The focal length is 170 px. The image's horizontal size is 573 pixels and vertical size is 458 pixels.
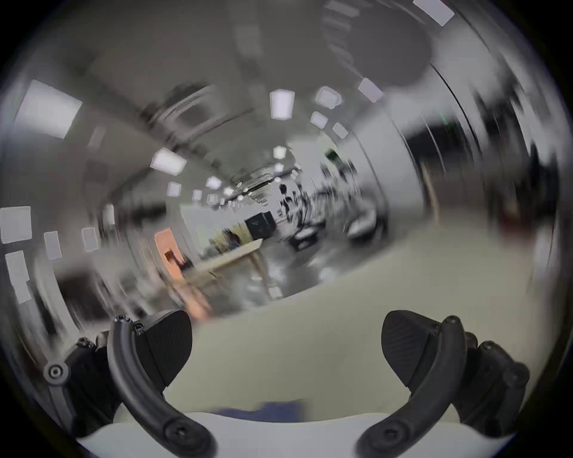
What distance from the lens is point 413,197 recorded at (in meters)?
2.325

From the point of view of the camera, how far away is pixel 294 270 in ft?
9.543

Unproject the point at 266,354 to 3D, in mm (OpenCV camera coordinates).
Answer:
(-80, 508, 566)

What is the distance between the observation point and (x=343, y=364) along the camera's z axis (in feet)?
1.389

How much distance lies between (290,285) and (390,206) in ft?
8.018

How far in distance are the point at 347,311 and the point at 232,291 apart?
2.419 metres

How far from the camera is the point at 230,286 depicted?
2960 mm

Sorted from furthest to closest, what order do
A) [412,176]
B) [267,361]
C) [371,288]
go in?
[412,176] → [371,288] → [267,361]

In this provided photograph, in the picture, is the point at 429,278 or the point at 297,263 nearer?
the point at 429,278

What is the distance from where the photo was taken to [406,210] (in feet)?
8.487

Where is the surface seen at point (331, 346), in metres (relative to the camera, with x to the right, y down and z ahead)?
(0.167, 0.440, 0.527)

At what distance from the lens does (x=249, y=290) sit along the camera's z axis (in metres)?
2.560

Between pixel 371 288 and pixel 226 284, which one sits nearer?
pixel 371 288

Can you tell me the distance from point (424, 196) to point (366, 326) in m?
2.577

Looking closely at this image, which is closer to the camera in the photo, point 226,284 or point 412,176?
point 412,176

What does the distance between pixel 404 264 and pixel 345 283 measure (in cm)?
41.2

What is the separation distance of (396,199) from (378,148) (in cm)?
102.1

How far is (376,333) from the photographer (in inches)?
19.92

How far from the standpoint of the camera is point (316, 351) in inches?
20.66

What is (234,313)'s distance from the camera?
0.982 metres

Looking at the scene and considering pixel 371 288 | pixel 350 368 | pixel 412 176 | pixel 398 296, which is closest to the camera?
pixel 350 368

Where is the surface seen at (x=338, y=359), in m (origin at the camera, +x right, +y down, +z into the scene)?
(0.177, 0.445, 0.455)

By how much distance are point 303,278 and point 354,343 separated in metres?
1.952
